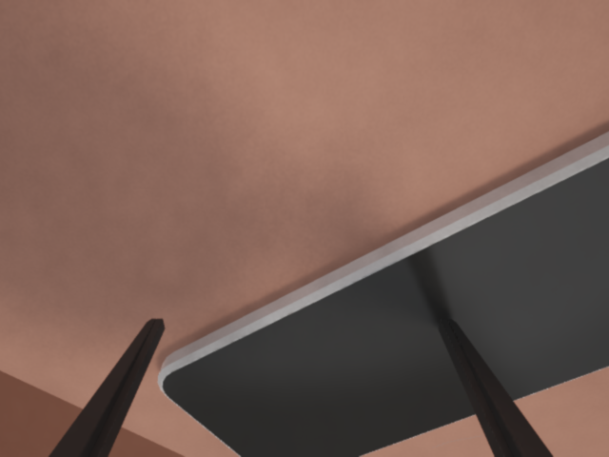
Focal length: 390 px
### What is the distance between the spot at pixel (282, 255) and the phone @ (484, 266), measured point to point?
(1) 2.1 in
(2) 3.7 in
1

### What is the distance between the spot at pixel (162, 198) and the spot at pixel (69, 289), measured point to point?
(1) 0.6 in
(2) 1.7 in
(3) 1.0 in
2

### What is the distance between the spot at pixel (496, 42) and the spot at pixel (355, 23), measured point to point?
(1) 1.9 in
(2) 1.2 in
2

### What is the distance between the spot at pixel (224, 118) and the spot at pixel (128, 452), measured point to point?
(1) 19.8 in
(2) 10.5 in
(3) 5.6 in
3

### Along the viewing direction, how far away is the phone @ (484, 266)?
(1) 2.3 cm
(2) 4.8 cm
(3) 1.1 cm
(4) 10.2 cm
4

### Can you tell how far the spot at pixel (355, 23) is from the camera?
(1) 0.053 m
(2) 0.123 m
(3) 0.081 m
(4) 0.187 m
3

